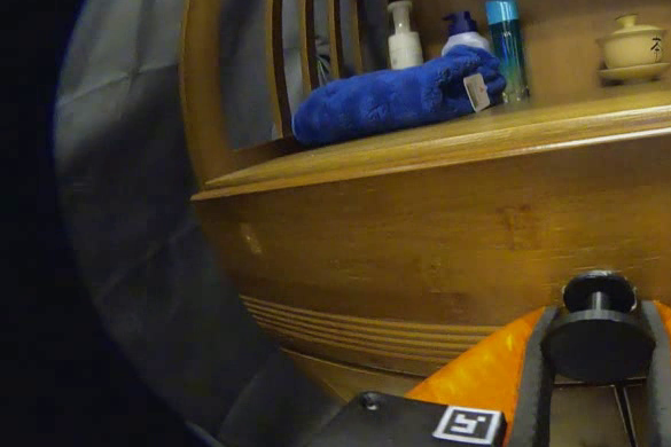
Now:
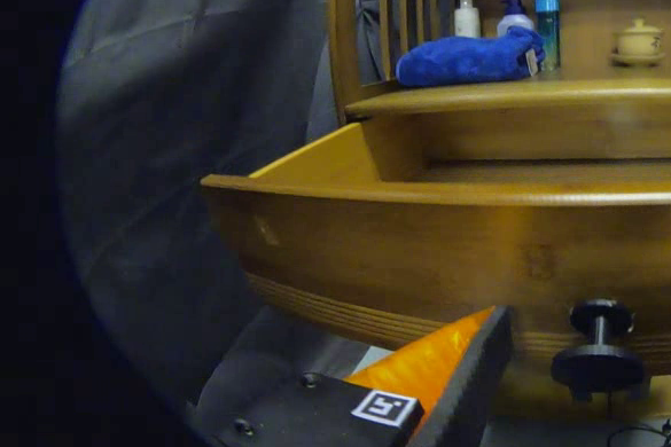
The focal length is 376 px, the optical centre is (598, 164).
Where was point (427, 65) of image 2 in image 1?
[322, 112]
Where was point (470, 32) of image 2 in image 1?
[407, 63]
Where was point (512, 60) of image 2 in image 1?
[431, 89]
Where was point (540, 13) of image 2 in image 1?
[494, 25]
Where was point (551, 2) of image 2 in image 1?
[506, 10]
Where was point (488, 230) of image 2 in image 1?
moved
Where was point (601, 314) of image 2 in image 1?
moved
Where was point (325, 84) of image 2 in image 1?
hidden
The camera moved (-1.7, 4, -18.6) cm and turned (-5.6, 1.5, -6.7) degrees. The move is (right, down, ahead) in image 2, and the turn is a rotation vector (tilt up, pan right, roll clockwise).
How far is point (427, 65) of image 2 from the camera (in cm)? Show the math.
Match in image 1: (322, 112)
Lens distortion: too large to triangulate
Estimated depth ≈ 44.4 cm
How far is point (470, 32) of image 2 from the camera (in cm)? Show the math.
Match in image 1: (407, 63)
Lens distortion: too large to triangulate
Estimated depth ≈ 63.0 cm
